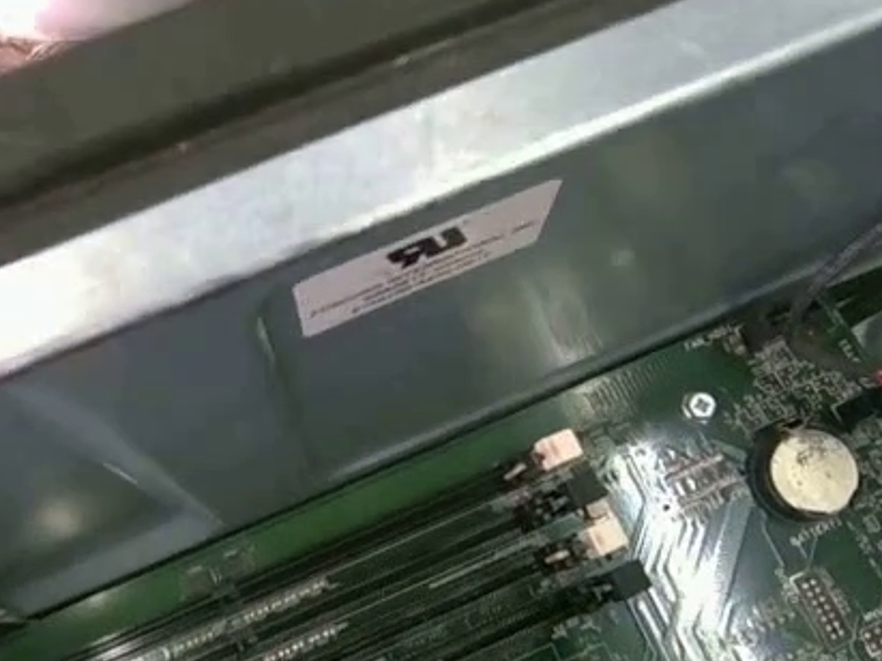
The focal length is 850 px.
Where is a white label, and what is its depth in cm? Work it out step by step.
Position in the image: (383, 277)
Edge pixels: (299, 312), (550, 207)
Span in pixels = sqrt((550 - 299)^2 + (312 - 207)^2) = 272 px
Actual span ≈ 3.0 cm
Depth = focal length * actual span / span in pixels = 850 * 3.0 / 272 = 9.4 cm
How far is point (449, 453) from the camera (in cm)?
20.0
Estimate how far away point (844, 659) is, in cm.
18.8
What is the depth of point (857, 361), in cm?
20.4
